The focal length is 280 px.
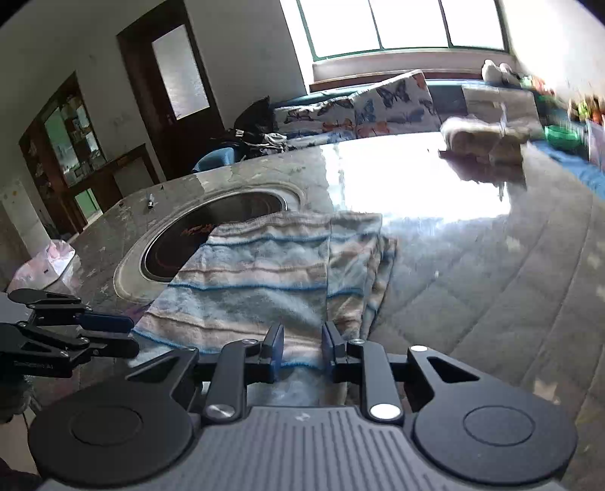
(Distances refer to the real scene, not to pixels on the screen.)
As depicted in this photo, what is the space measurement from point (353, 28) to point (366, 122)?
137.5 cm

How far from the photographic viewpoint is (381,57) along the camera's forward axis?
2.02 m

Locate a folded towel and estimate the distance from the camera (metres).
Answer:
[257, 280], 0.227 metres

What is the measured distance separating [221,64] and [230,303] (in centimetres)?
239.2

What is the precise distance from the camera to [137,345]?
20.1cm

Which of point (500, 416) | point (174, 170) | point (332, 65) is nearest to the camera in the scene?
point (500, 416)

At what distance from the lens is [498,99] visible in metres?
1.32

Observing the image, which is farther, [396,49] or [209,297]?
[396,49]

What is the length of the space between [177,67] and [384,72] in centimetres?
202.4

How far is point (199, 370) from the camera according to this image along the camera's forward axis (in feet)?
0.28

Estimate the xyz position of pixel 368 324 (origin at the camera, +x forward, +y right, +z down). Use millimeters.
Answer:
(186, 45, 43)

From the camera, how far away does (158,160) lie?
8.235 ft

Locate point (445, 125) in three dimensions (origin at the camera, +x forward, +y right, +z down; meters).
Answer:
(0.470, 0.293, -0.278)

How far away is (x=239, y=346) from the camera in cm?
9.6

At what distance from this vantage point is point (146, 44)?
1898 millimetres

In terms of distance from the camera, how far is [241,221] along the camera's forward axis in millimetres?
402

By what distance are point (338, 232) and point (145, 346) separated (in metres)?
0.20

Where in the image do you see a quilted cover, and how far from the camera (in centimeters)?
(492, 302), 17.6 centimeters

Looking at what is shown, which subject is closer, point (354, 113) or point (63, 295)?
point (63, 295)
